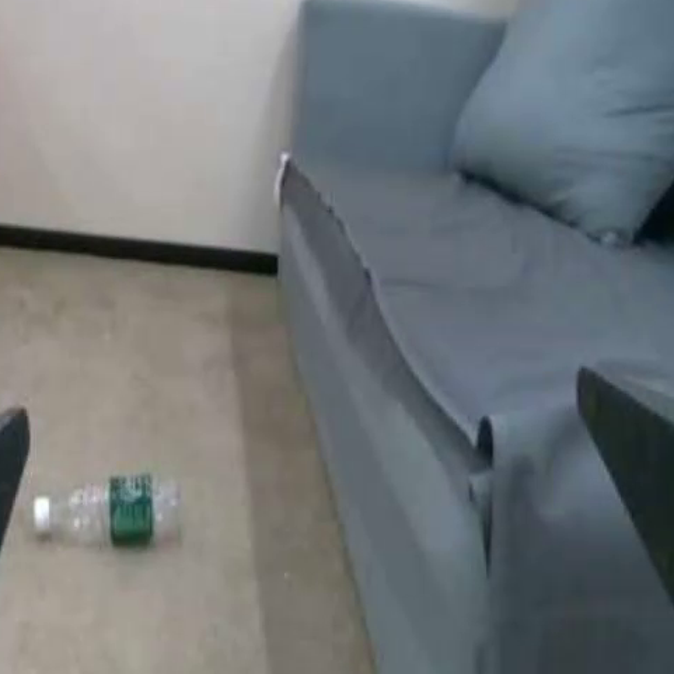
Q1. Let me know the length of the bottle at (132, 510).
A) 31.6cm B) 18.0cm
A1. B

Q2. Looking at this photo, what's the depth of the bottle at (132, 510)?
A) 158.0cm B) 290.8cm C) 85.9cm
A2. C

